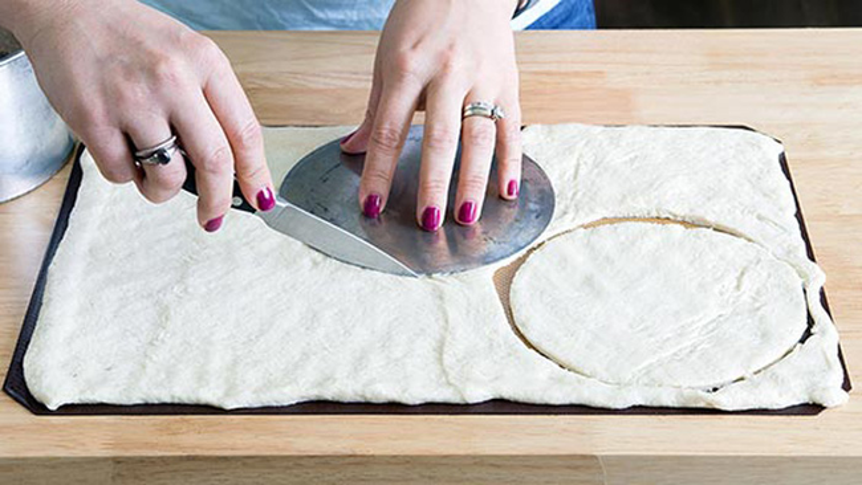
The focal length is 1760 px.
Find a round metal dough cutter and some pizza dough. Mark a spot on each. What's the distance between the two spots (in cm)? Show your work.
Round metal dough cutter: pixel (399, 221), depth ≈ 97.4 cm
Pizza dough: pixel (389, 323), depth ≈ 91.5 cm
Difference in the image plane ≈ 5.4 cm
Depth difference = 97.4 - 91.5 = 5.9 cm
Straight-line distance = √(difference in the image plane² + depth difference²) = √(5.4² + 5.9²) = 8.0 cm
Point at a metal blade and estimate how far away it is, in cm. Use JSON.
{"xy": [330, 239], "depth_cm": 95.2}
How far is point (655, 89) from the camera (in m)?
1.091
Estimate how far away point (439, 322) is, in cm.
91.7
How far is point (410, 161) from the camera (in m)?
1.020
